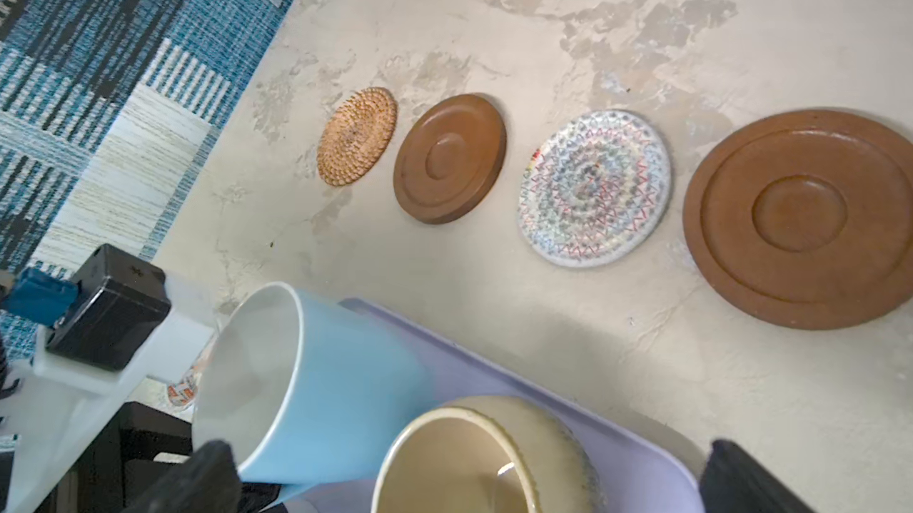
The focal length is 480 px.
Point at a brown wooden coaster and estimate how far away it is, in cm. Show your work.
Pixel: (817, 207)
Edge pixels: (815, 110), (815, 329)
Size in the image = 329 - 110 = 219 px
Actual size ~ 10.9 cm
Distance = focal length * actual size / size in the image = 480 * 10.9 / 219 = 23.9 cm
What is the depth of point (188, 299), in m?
0.194
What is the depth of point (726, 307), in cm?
25.7
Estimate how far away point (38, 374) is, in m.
0.167
